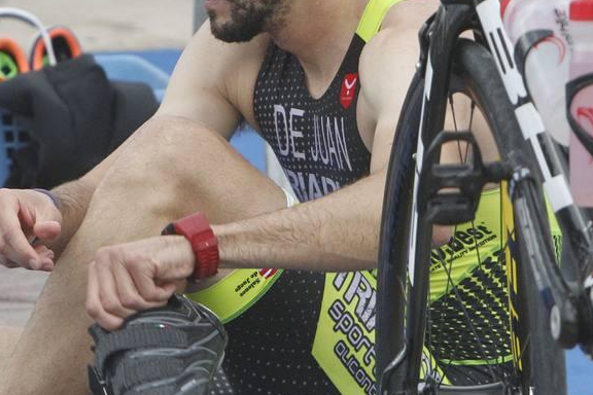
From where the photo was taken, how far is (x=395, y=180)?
4535 millimetres

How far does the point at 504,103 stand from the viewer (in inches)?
157

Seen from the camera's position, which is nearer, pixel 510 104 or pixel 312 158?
pixel 510 104

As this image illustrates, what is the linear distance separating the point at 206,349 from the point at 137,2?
8846 millimetres

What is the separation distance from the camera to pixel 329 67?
5.44 meters

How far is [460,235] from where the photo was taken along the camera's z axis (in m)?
5.15

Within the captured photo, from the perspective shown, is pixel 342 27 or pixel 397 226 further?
pixel 342 27

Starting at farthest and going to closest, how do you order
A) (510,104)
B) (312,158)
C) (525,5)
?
(525,5) > (312,158) > (510,104)

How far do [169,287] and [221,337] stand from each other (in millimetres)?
103

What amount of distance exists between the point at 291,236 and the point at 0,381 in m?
0.91

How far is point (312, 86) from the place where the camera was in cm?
550

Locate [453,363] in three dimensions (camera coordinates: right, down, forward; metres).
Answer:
(0.19, 0.20, 5.09)

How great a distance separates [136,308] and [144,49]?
7155 millimetres

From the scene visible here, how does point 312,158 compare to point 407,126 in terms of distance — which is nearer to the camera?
point 407,126

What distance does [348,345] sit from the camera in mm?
5279

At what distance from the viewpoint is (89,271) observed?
5.04 metres

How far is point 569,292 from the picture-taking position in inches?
144

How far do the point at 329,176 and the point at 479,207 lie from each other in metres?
0.36

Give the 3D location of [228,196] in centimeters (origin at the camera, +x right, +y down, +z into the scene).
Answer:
(-9, 0, 528)

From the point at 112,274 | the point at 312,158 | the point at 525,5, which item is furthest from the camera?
the point at 525,5

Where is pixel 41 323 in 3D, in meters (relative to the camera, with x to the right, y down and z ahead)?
(-0.34, 0.17, 5.43)

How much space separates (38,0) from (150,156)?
26.7 feet

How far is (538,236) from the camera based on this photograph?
3.84m
